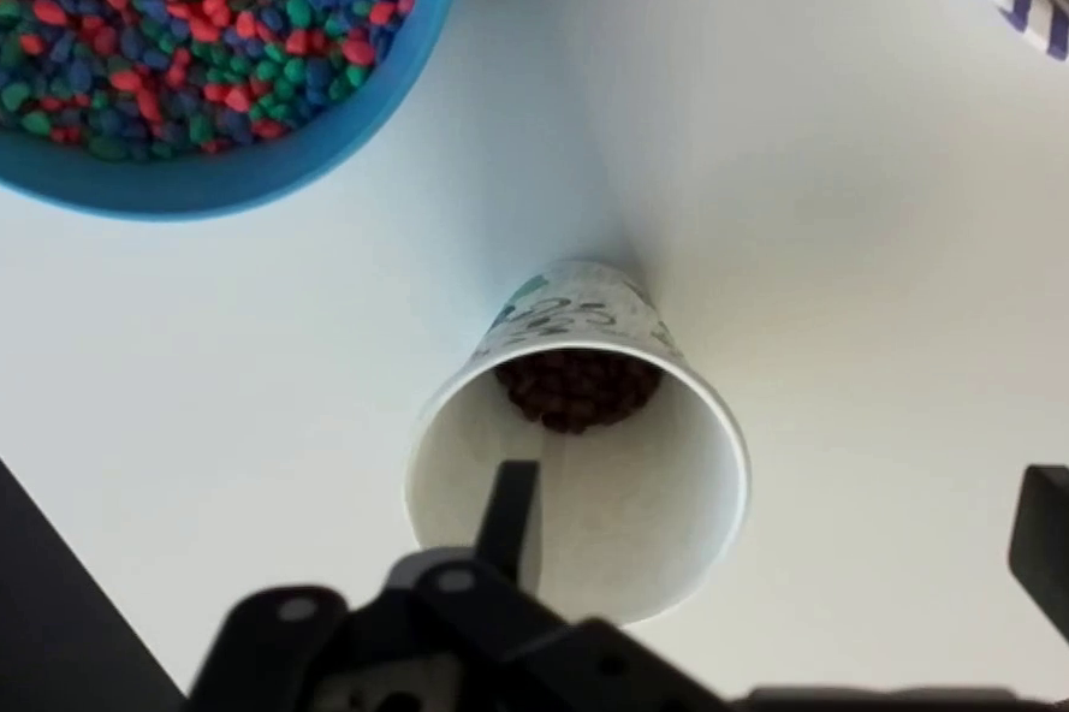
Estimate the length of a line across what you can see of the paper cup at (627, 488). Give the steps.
Real span: about 8.5 cm
Endpoints: (464, 365), (718, 558)
Span in pixels = sqrt((718 - 464)^2 + (558 - 365)^2) = 319 px
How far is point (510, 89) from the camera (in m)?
0.287
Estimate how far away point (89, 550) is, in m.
0.356
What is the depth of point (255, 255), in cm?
30.7
